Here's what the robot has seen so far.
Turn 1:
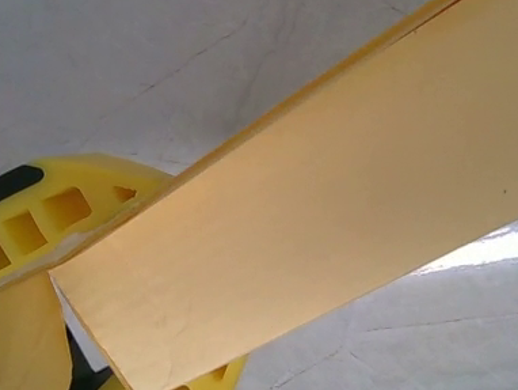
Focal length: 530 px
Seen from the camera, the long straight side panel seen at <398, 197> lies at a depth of 9.5 cm.
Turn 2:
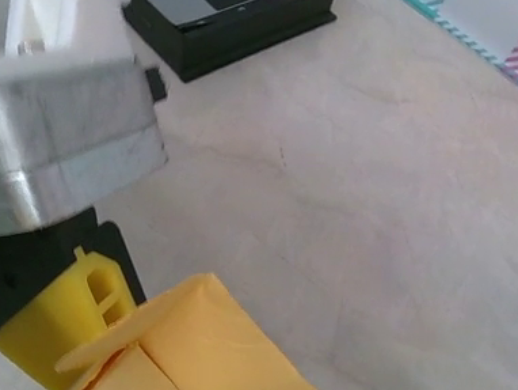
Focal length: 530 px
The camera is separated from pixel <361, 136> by 42.4 cm.
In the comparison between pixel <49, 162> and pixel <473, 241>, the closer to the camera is pixel <49, 162>.
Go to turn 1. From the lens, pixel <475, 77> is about 8.8 cm away.
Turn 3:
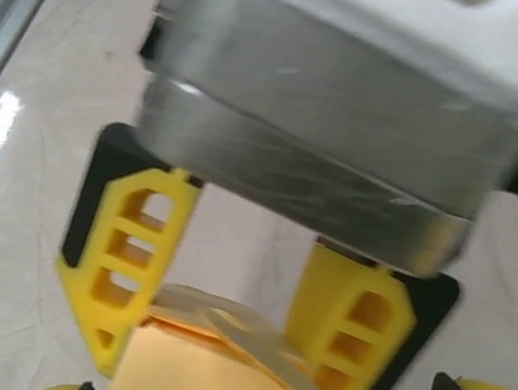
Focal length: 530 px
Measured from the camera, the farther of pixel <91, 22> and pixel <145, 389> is pixel <91, 22>.
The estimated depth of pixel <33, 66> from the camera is 34.5 cm.
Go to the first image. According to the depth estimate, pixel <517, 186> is 9.2 cm from the camera.
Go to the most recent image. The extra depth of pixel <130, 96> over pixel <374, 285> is 23.3 cm.
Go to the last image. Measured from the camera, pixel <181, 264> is 33.1 cm away.
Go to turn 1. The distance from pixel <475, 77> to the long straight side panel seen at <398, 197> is 2.3 cm.
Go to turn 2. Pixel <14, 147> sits 8.1 cm from the camera.
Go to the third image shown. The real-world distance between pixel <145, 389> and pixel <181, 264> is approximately 21.8 cm.
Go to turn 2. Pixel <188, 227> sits 34.2 cm from the camera.
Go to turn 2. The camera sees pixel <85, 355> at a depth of 13.6 cm.
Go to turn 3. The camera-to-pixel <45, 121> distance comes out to 33.5 cm.
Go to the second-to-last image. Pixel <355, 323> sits 32.7 cm from the camera.
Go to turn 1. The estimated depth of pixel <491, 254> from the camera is 25.8 cm.
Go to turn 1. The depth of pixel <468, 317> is 27.2 cm.
